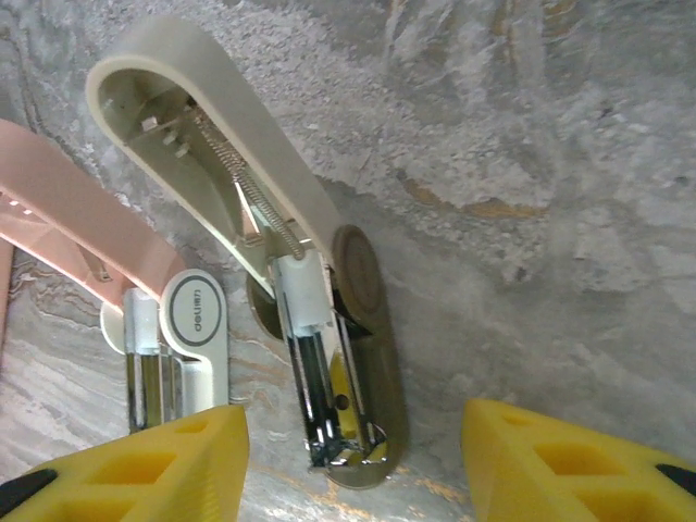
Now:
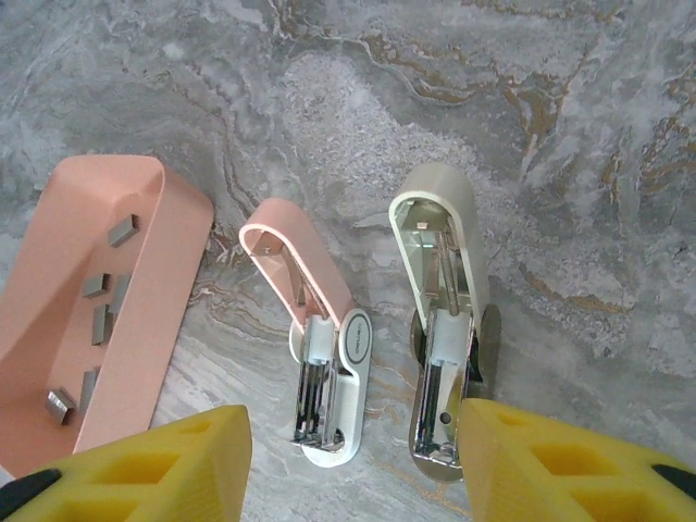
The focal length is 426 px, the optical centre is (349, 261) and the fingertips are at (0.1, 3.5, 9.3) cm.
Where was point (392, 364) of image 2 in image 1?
[254, 335]
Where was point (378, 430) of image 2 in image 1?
[250, 424]
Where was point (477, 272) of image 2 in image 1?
[295, 183]
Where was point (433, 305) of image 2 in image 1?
[270, 255]
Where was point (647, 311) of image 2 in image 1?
[568, 208]
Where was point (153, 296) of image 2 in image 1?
out of view
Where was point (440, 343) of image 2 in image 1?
[298, 302]
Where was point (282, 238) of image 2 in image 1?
out of view
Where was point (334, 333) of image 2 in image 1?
[156, 309]
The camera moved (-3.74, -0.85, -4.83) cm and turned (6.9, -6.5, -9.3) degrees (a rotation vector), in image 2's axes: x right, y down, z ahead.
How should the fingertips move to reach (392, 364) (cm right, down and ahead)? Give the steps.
In image 1: (254, 335)
Lens distortion: small
With the camera's turn undone = (254, 335) rotated by (-6.9, 6.5, 9.3) degrees = (287, 374)
Shift in x = 287 - 392 = -105 px
Pixels from centre = 287 - 349 = -62 px
Depth = (focal length × move right - pixels from centre × move ahead) / shift = (426 × (-3.74) - (-62) × (-4.83)) / (-105) = (-1593.24 - 299.46) / (-105) = -1892.7 / (-105) = 18.0 cm
Right of the camera = (x - centre x) × depth / focal length = (392 - 349) × 18.0 / 426 = 1.8 cm
Down from the camera = (y - centre y) × depth / focal length = (364 - 261) × 18.0 / 426 = 4.4 cm
From the fingertips = (right, down, depth) - fingertips = (1.8, 4.4, 18.0) - (0.1, 3.5, 9.3) = (1.7, 0.9, 8.7) cm
If I closed now, would that point be between the fingertips? no
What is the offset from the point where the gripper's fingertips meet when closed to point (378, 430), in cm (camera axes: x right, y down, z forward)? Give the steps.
In image 1: (250, 424)
Lens distortion: small
With the camera's turn undone = (250, 424) rotated by (-6.9, 6.5, 9.3) degrees = (266, 466)
Shift in x = 266 - 378 = -112 px
Pixels from centre = 266 - 349 = -83 px
Depth = (focal length × move right - pixels from centre × move ahead) / shift = (426 × (-3.74) - (-83) × (-4.83)) / (-112) = (-1593.24 - 400.89) / (-112) = -1994.13 / (-112) = 17.8 cm
Right of the camera = (x - centre x) × depth / focal length = (378 - 349) × 17.8 / 426 = 1.2 cm
Down from the camera = (y - centre y) × depth / focal length = (430 - 261) × 17.8 / 426 = 7.1 cm
From the fingertips = (right, down, depth) - fingertips = (1.2, 7.1, 17.8) - (0.1, 3.5, 9.3) = (1.1, 3.6, 8.5) cm
If I closed now, would that point be between the fingertips? no
